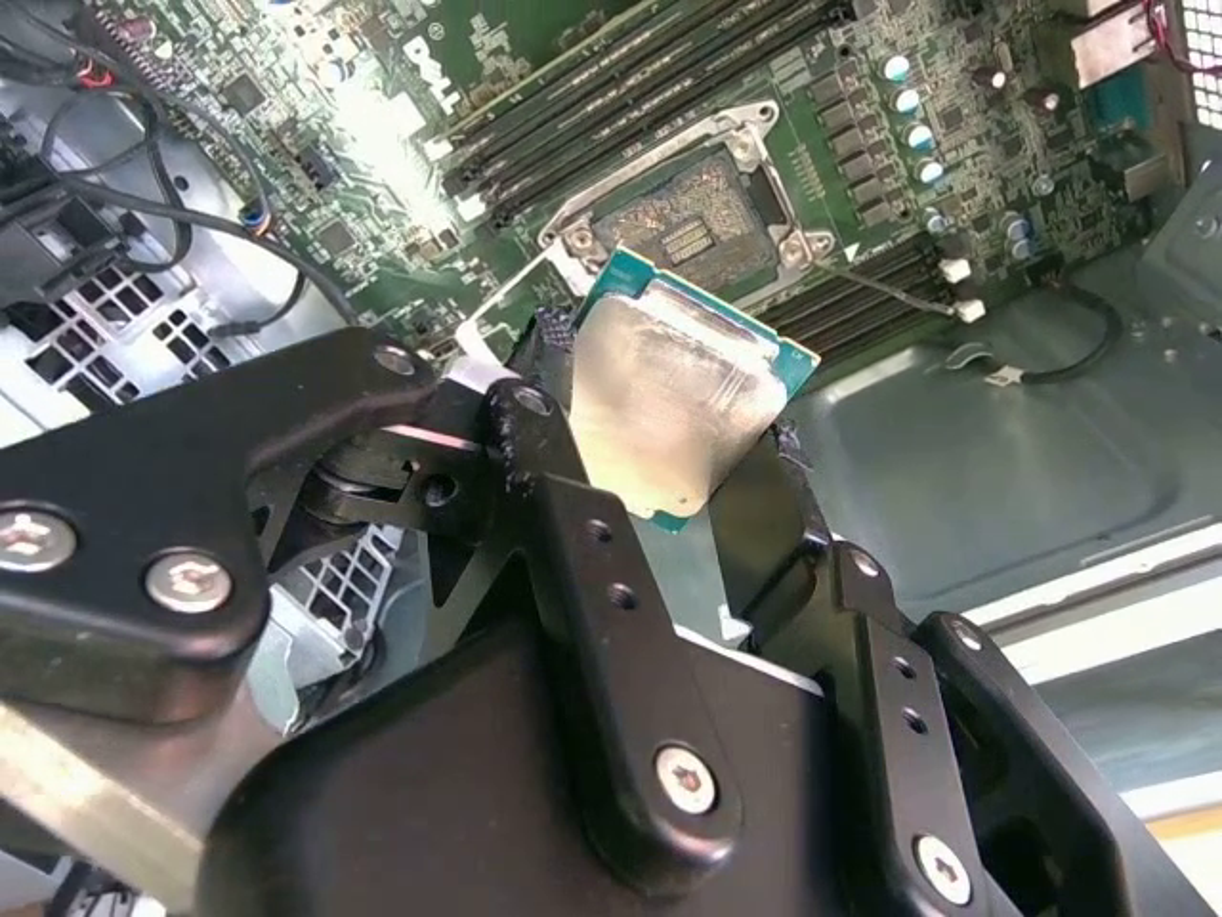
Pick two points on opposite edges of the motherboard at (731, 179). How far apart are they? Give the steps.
Real size ≈ 31.8 cm
Endpoints: (268, 179), (1125, 179)
Apparent size = 1125 − 268 = 857 px
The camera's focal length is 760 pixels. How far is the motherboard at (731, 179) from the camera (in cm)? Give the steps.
Distance from the camera = focal length × real size / apparent size = 760 × 31.8 / 857 = 28.2 cm
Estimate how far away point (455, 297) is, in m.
0.319
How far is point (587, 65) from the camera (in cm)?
26.3
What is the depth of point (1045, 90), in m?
0.262
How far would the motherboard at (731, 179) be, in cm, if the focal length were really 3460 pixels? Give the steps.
Distance from the camera = focal length × real size / apparent size = 3460 × 31.8 / 857 = 128.4 cm
